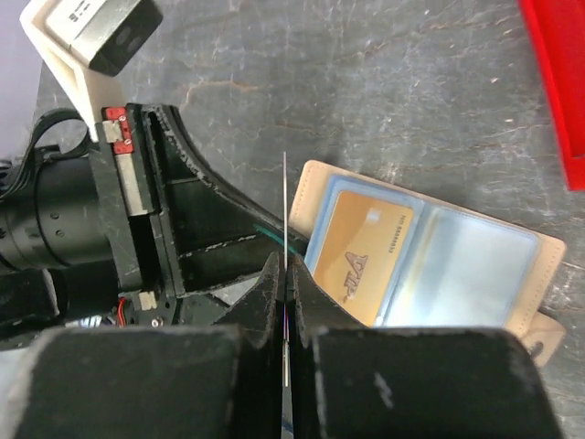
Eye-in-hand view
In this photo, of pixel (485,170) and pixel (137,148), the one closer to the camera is pixel (137,148).
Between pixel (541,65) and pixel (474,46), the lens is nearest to pixel (541,65).
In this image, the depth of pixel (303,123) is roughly 27.3 cm.
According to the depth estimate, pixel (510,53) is 20.5 cm from the camera.
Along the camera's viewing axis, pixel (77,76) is 14.8 cm out.
